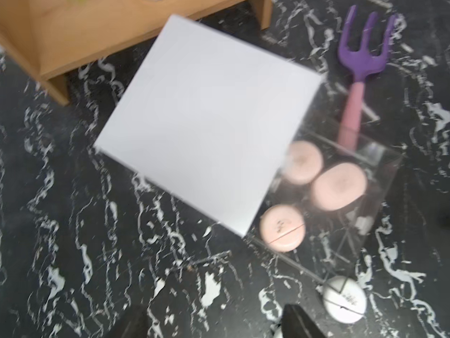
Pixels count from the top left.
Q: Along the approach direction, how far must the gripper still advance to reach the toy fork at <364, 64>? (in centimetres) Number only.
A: 33
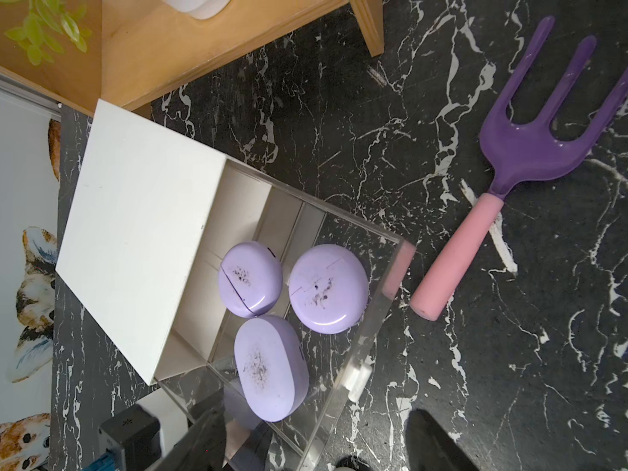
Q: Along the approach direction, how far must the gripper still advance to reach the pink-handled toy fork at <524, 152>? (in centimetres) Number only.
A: 16
